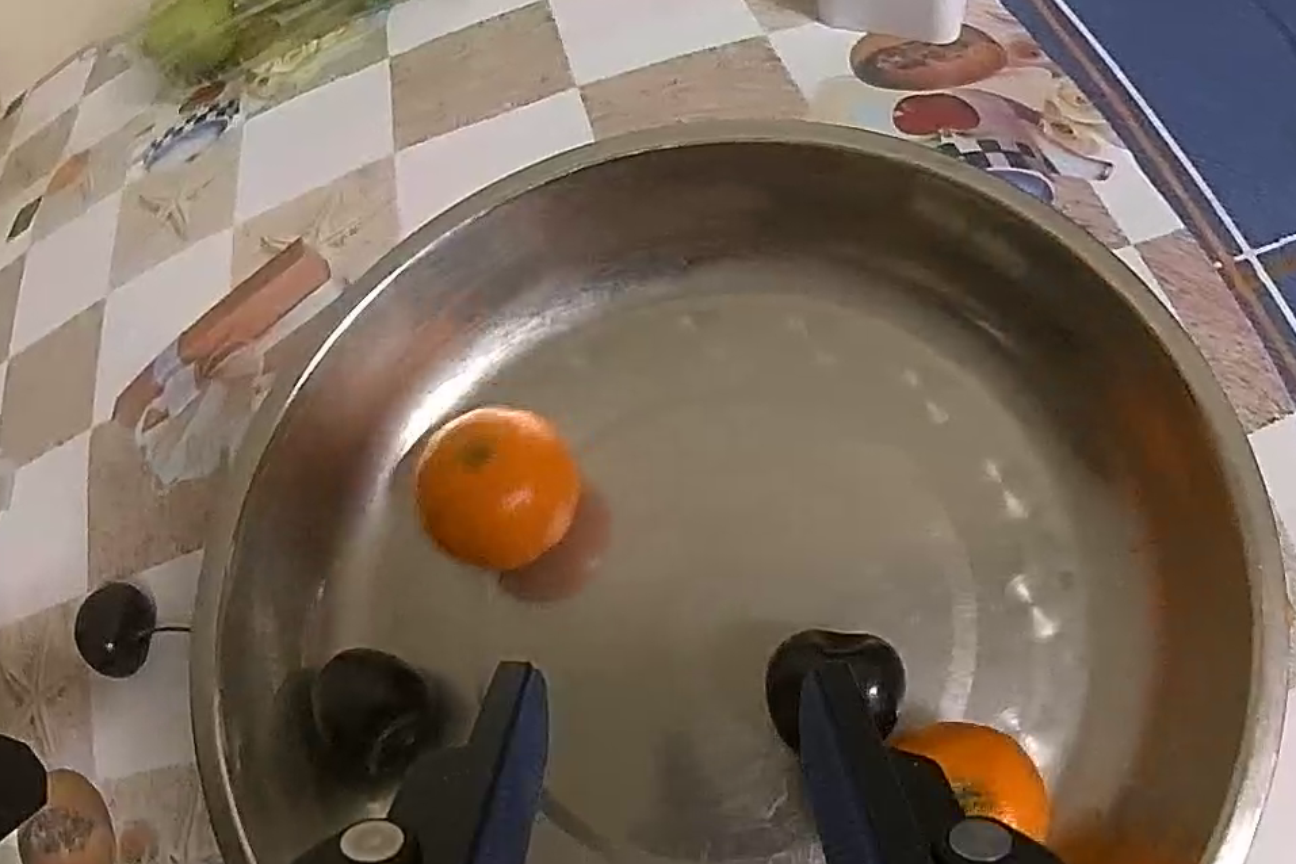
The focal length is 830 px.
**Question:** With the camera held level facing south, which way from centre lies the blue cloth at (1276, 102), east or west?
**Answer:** west

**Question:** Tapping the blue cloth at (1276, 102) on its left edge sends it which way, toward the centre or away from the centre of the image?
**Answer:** away from the centre

